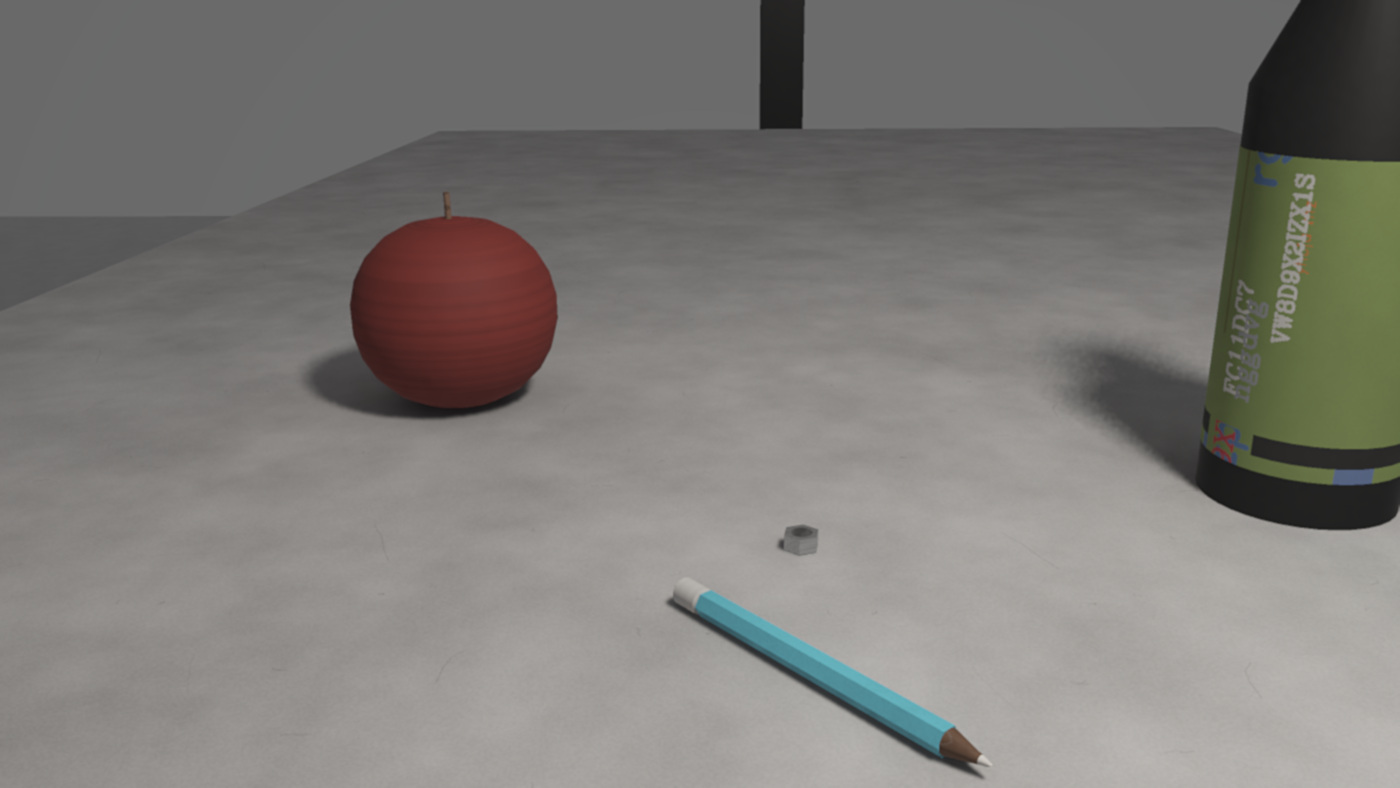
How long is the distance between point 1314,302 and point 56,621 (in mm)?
358

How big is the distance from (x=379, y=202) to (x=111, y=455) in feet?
1.85

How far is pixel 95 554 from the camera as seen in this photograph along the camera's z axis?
13.66 inches

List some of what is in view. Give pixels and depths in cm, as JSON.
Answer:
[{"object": "pencil", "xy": [829, 674], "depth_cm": 27.1}]

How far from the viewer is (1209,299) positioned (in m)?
0.62

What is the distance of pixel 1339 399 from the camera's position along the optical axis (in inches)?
13.45

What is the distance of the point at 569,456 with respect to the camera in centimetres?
41.8

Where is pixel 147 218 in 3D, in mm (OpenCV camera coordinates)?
(-2312, -734, 4898)

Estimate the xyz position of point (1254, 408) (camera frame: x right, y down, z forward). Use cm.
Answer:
(16.9, 0.4, 35.6)

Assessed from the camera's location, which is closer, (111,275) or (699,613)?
(699,613)

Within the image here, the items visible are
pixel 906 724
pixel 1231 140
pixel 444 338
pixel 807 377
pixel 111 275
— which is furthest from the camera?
pixel 1231 140

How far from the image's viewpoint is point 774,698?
272mm

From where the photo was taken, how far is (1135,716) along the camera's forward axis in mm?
264

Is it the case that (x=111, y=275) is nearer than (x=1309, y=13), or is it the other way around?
(x=1309, y=13)

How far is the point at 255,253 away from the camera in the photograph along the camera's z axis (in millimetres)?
766

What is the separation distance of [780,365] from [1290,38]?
9.63 inches

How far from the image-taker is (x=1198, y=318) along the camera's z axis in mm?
589

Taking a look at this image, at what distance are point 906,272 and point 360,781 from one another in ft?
1.68
